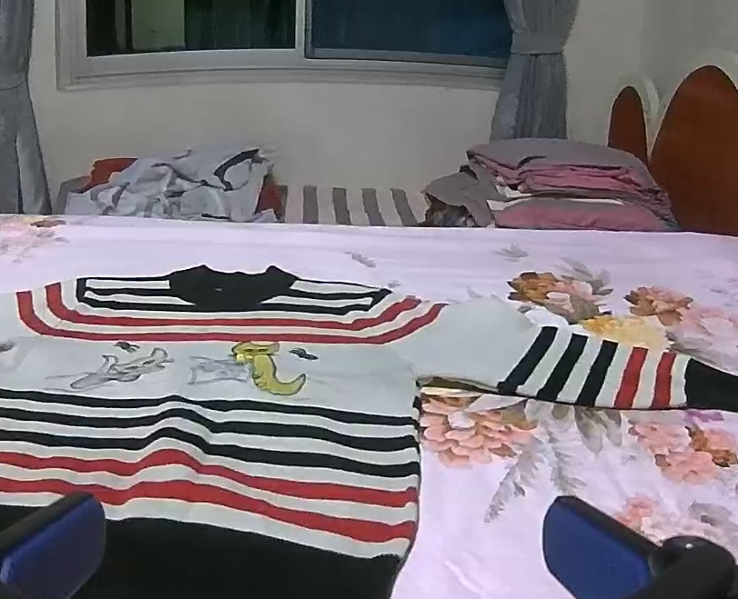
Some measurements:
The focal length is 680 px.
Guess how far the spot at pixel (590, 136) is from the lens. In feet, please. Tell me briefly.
Estimated at 8.0 ft.
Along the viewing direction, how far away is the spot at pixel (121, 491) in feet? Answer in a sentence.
I'd say 1.5 ft.
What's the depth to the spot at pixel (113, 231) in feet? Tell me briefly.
Depth: 3.3 ft.
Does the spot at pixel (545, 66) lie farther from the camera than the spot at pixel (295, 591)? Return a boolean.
true
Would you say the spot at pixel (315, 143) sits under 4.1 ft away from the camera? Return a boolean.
false
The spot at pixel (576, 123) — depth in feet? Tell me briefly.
Roughly 7.9 ft from the viewpoint.
